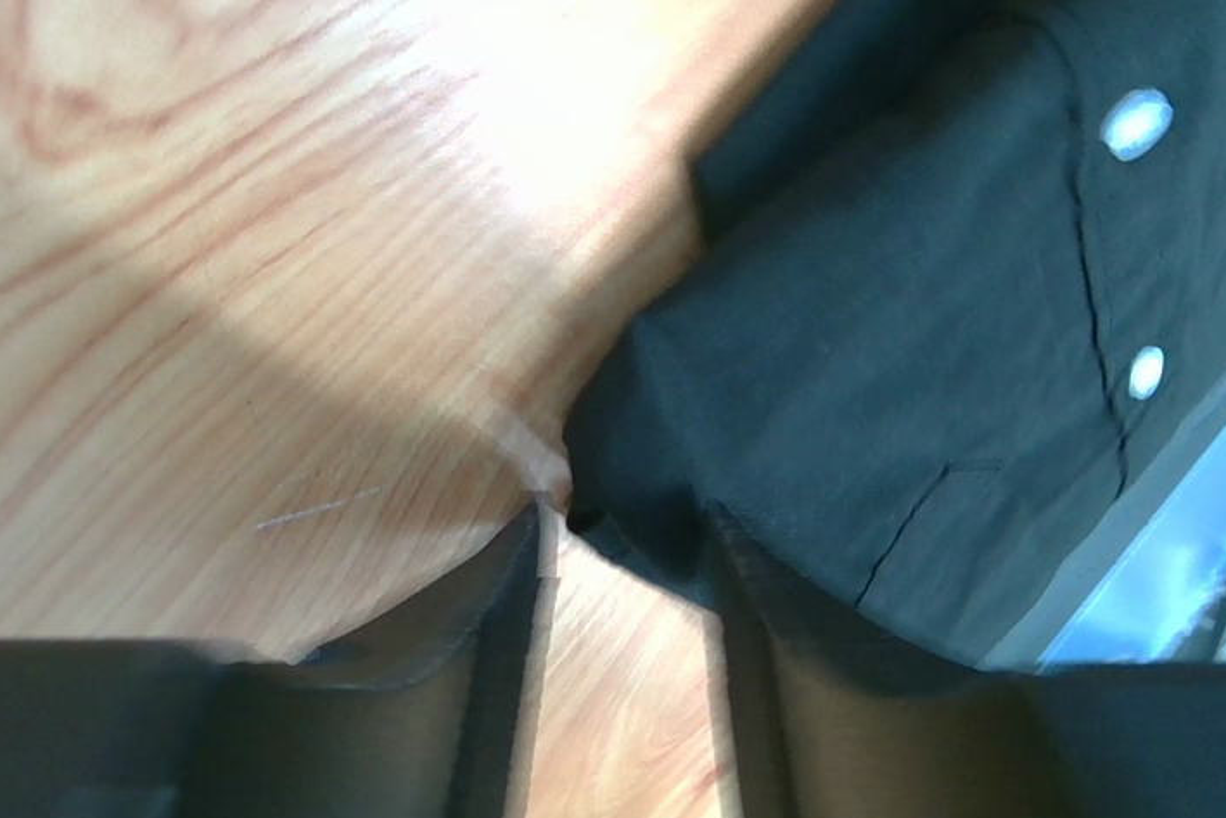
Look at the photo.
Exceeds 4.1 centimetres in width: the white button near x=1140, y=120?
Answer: No.
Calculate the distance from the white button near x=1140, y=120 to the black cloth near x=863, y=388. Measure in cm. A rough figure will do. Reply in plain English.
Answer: Somewhere around 9 centimetres.
